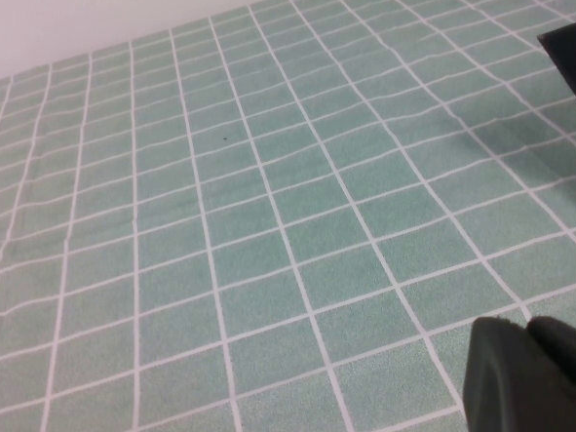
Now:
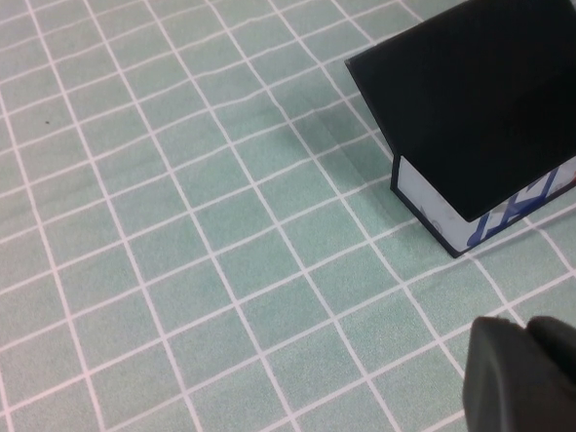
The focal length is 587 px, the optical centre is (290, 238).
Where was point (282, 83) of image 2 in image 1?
[461, 99]
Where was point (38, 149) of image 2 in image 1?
[212, 158]
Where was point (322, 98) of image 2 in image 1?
[506, 110]
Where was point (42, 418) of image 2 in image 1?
[171, 379]
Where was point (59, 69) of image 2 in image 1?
[242, 102]
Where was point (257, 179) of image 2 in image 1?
[429, 177]
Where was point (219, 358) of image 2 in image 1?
[373, 337]
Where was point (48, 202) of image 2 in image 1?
[214, 195]
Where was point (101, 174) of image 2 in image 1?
[267, 174]
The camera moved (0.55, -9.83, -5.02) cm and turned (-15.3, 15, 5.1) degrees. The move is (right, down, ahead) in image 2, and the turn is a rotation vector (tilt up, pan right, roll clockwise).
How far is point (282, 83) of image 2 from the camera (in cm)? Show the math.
Match in image 1: (461, 99)
Lens distortion: small
With the camera's turn undone = (461, 99) rotated by (15.3, -15, -5.1) degrees = (290, -83)
Shift in y = -83 − 83 = -166 px
Pixels from centre = -83 − 238 = -321 px
Depth = (focal length × move down − pixels from centre × move ahead) / shift = (587 × (-9.83) − (-321) × (-5.02)) / (-166) = (-5770.21 − 1611.42) / (-166) = -7381.63 / (-166) = 44.5 cm
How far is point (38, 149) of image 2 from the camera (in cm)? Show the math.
Match in image 1: (212, 158)
Lens distortion: small
With the camera's turn undone = (212, 158) rotated by (15.3, -15, -5.1) degrees = (16, -10)
Shift in y = -10 − 149 = -159 px
Pixels from centre = -10 − 238 = -248 px
Depth = (focal length × move down − pixels from centre × move ahead) / shift = (587 × (-9.83) − (-248) × (-5.02)) / (-159) = (-5770.21 − 1244.96) / (-159) = -7015.17 / (-159) = 44.1 cm
